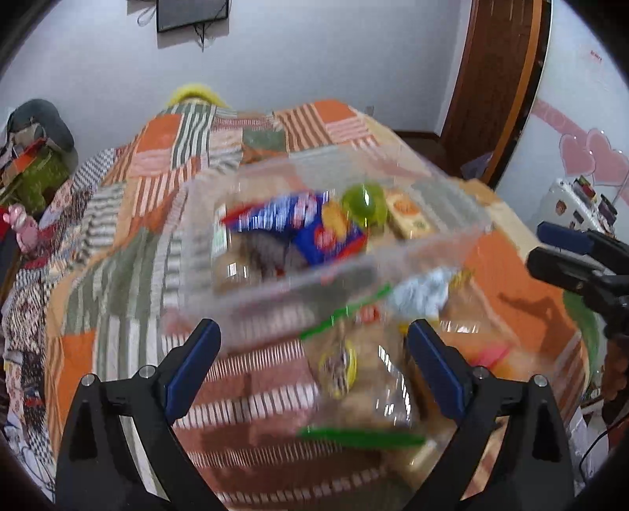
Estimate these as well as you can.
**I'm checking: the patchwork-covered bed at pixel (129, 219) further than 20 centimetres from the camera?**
yes

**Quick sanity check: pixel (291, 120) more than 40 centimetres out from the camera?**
yes

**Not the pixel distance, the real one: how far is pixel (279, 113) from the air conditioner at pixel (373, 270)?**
air conditioner not visible

